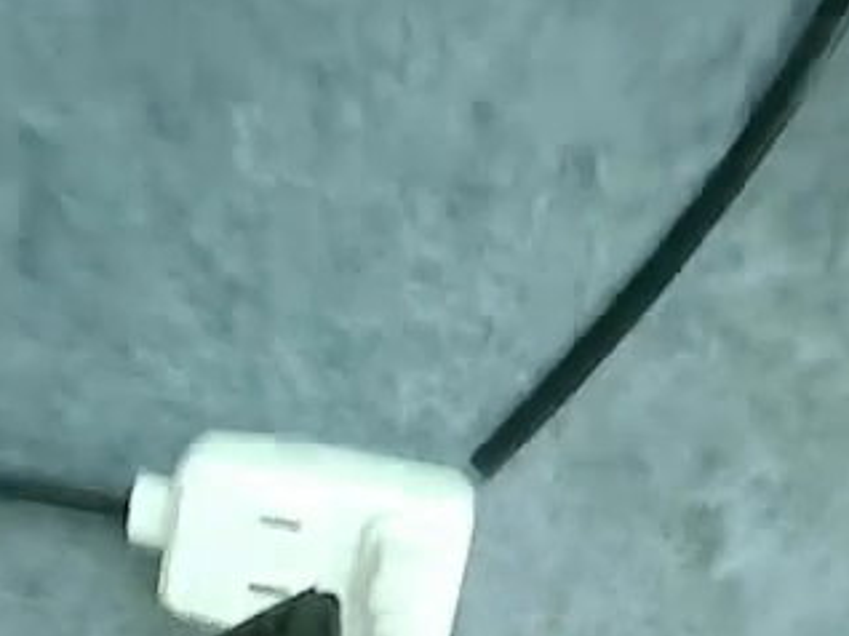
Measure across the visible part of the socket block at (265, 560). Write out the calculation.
Physical size: about 5.8 cm
Edge pixels: (129, 533), (458, 599)
Apparent size = sqrt((458 - 129)^2 + (599 - 533)^2) = 336 px
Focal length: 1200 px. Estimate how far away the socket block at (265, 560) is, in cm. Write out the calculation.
Distance from the camera = focal length * physical size / apparent size = 1200 * 5.8 / 336 = 20.7 cm
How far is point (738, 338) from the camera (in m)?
0.200
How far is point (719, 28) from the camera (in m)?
0.185
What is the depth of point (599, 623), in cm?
21.6
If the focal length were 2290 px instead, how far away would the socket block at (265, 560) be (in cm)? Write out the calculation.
Distance from the camera = focal length * physical size / apparent size = 2290 * 5.8 / 336 = 39.5 cm
